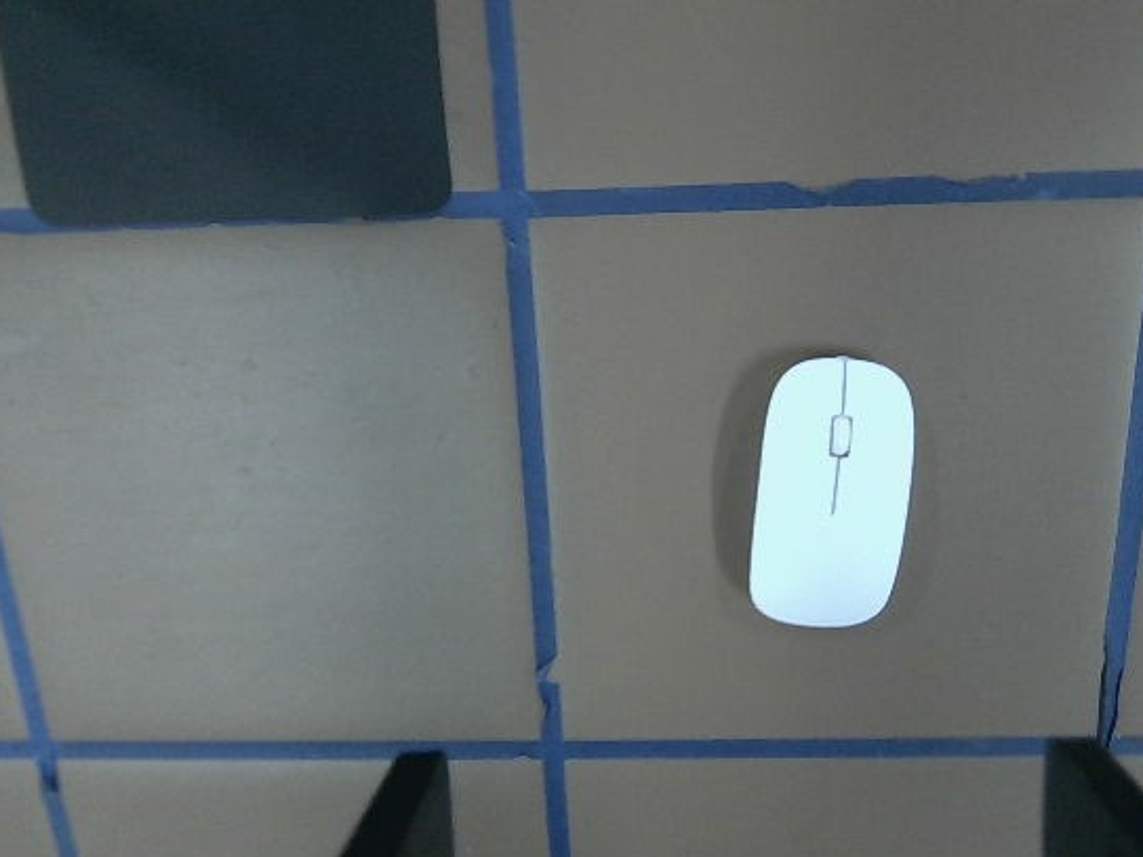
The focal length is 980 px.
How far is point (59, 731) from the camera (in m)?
0.450
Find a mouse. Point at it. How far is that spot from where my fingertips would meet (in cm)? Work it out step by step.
Where the fingertips would meet: at (741, 765), depth ≈ 16.0 cm
Mouse: at (836, 455), depth ≈ 37.6 cm
Forward = object depth − fingertip depth = 37.6 − 16.0 = 21.6 cm
Right of the fingertips ≈ 5.2 cm
Down from the fingertips ≈ -4.1 cm
Distance = √(forward² + right² + down²) = √(21.6² + 5.2² + (-4.1)²) = 22.6 cm
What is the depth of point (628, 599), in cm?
41.6
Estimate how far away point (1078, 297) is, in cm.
36.8
